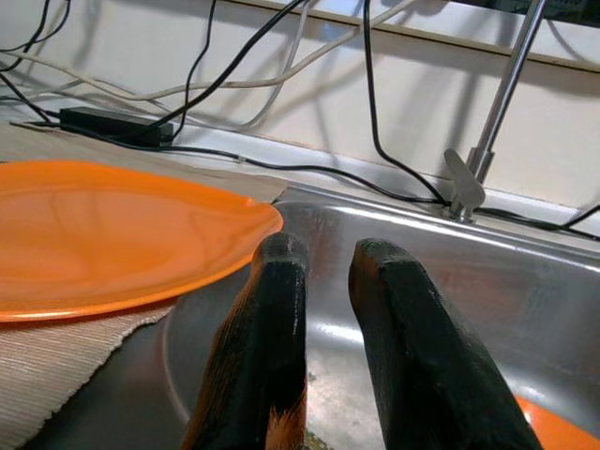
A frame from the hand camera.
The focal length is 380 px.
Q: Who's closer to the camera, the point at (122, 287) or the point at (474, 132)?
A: the point at (122, 287)
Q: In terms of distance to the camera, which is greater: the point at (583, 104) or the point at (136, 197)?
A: the point at (583, 104)
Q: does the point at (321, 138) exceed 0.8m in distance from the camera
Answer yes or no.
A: no
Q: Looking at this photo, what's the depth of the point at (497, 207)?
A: 0.513m
